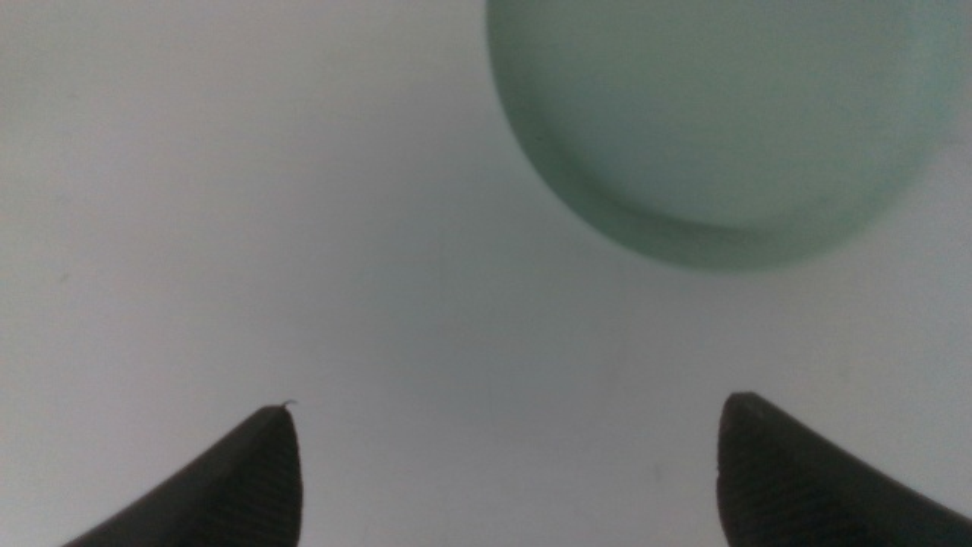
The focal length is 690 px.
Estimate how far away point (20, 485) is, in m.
0.260
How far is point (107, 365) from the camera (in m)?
0.263
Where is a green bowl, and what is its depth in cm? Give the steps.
Location: (729, 123)
Opposite edges: (515, 135), (937, 135)
Size in the image = 937 - 515 = 422 px
Physical size: about 17.5 cm
Depth = focal length * physical size / size in the image = 690 * 17.5 / 422 = 28.6 cm
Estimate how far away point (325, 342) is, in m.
0.269
